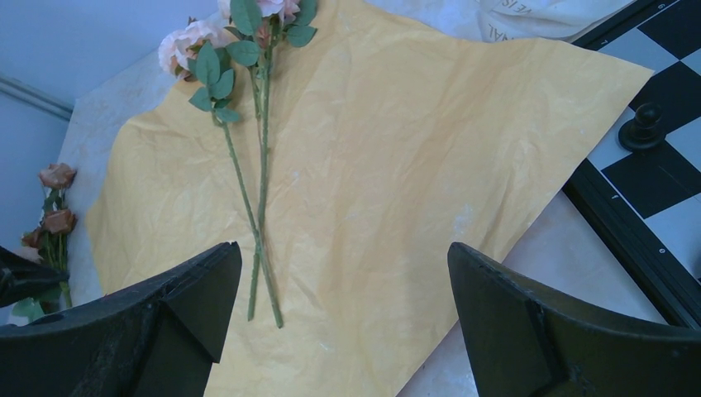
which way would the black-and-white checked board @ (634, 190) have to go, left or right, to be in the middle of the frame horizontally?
left
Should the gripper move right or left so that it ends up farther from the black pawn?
left
